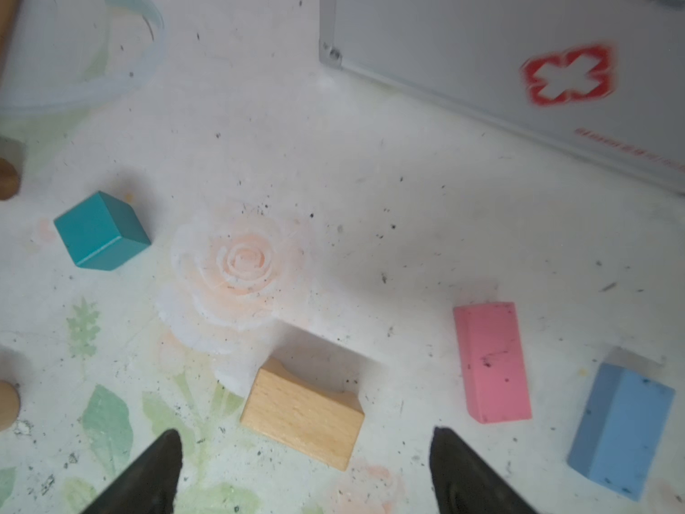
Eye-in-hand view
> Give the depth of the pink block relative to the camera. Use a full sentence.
The distance between the lens and the pink block is 6.7 inches.
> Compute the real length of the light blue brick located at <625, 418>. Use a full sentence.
The longest measurement of the light blue brick located at <625, 418> is around 2.4 inches.
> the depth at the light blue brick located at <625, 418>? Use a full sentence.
In this image, the depth of the light blue brick located at <625, 418> is roughly 6.5 inches.
